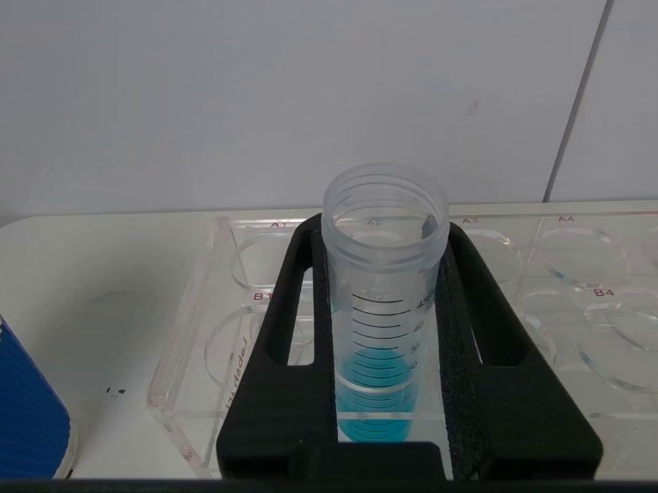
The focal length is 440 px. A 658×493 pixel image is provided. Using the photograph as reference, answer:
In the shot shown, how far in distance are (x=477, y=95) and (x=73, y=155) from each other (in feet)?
0.791

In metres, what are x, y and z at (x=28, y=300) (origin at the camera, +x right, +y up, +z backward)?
(-0.174, -0.031, -0.259)

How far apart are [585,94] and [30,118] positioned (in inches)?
12.24

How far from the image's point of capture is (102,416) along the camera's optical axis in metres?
0.216

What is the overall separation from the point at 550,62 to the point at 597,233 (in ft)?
0.362

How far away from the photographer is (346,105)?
243 mm

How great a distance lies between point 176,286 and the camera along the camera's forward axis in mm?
265

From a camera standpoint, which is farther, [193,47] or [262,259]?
[262,259]

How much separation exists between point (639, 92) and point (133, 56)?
0.268m

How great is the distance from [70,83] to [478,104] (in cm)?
22.1

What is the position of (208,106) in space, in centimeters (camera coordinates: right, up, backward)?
(-6.7, 7.8, -24.6)

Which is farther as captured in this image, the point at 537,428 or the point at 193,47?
the point at 193,47

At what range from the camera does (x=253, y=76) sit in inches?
9.16

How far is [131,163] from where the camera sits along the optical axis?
0.907 feet

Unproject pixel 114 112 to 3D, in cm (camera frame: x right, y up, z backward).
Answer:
(-12.1, 7.6, -25.1)

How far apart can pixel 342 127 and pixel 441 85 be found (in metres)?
0.059

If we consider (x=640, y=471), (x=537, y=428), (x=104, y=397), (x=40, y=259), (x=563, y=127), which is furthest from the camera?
(x=40, y=259)

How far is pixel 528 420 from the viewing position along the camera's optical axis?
0.065 metres

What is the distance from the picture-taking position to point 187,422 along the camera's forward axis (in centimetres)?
20.8

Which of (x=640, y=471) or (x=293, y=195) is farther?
(x=293, y=195)

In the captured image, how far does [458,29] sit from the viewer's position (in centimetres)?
21.2

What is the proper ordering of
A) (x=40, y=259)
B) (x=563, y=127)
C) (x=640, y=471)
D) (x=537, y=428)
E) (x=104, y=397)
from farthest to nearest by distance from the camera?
(x=40, y=259) > (x=563, y=127) > (x=104, y=397) > (x=640, y=471) > (x=537, y=428)

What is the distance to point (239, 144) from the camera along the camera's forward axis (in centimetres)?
26.4
